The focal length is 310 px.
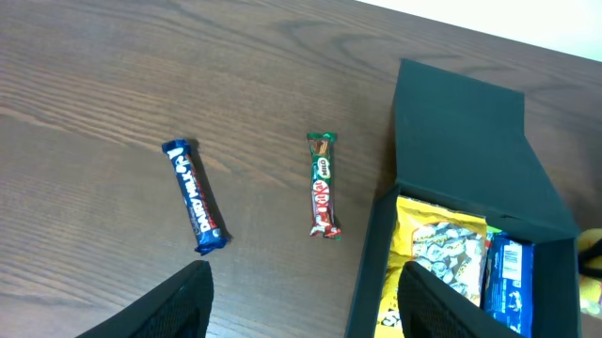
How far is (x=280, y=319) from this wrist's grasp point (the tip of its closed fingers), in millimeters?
276

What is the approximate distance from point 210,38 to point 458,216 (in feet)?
1.367

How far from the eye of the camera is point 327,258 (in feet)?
1.189

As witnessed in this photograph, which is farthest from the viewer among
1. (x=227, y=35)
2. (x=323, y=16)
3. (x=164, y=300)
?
(x=323, y=16)

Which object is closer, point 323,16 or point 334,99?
point 334,99

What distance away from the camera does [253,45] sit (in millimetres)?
461

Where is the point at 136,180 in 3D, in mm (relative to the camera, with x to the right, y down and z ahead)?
(-205, 14, 375)

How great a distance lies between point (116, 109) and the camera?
40.5cm

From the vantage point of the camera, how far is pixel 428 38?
0.498 metres

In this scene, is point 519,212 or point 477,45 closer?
point 519,212

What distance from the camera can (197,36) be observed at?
45.8 centimetres

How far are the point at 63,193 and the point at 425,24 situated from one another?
1.904 feet

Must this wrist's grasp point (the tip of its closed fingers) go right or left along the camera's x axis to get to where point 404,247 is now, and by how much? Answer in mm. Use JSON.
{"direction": "right", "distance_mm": 106}

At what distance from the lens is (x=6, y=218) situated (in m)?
0.348

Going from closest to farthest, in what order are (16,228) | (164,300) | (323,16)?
(164,300) < (16,228) < (323,16)

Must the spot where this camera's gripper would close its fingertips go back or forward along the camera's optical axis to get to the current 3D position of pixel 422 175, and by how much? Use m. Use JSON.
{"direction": "forward", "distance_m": 0.236}

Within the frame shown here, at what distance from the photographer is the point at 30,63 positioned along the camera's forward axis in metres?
0.419

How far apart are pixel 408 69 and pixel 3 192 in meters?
0.560

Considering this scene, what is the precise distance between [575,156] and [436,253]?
0.317 m

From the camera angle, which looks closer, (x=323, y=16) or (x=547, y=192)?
(x=547, y=192)

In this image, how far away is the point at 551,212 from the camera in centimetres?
32.9

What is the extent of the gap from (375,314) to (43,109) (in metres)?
0.474

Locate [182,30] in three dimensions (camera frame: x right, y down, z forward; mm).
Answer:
(-184, -211, 459)

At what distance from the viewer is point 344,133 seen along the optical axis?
1.386 feet

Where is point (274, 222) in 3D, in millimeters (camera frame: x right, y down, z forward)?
(-35, 65, 371)

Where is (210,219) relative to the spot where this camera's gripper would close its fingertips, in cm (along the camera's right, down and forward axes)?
(-10.4, 2.3, 24.8)

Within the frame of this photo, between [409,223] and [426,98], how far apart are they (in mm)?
233
